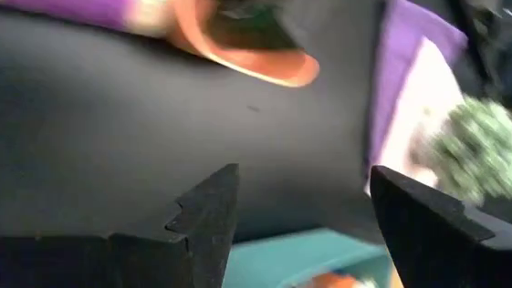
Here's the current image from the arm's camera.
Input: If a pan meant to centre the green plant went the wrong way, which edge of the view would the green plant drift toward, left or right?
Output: right
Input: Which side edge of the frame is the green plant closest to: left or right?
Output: right
